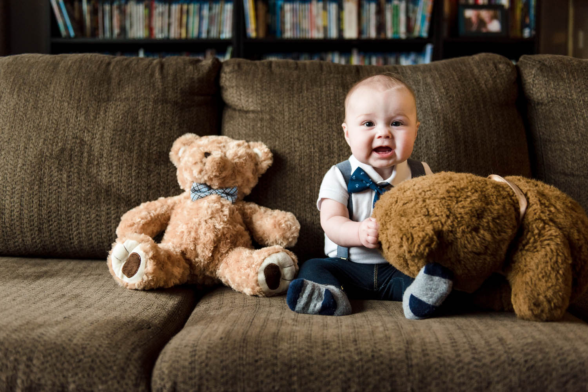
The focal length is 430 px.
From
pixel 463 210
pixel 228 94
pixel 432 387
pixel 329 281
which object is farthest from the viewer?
pixel 228 94

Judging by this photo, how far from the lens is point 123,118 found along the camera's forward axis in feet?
3.97

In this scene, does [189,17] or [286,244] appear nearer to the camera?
[286,244]

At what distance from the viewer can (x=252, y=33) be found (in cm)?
255

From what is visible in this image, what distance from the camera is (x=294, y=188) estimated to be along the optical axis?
1.17 metres

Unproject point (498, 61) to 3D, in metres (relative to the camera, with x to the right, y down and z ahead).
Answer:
(0.61, -0.41, 1.30)

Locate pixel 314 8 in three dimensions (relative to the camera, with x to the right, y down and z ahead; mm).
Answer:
(124, -1111, 2566)

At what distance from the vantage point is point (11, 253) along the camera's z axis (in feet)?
3.91

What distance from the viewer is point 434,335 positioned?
0.69 metres

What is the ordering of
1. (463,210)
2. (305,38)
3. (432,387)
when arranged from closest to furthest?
1. (432,387)
2. (463,210)
3. (305,38)

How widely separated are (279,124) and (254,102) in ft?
0.36

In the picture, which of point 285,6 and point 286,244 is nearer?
point 286,244

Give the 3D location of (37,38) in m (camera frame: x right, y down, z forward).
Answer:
(-1.61, -0.99, 2.71)

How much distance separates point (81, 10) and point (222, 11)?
851mm

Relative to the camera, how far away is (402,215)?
30.0 inches

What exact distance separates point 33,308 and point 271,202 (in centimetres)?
60

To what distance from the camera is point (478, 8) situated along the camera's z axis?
254cm

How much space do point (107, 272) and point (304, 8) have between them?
205cm

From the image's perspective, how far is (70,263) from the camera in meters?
1.15

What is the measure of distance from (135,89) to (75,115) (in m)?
0.18

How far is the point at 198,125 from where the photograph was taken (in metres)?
1.26

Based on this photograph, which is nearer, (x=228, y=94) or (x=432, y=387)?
(x=432, y=387)

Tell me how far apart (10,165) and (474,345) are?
120 centimetres
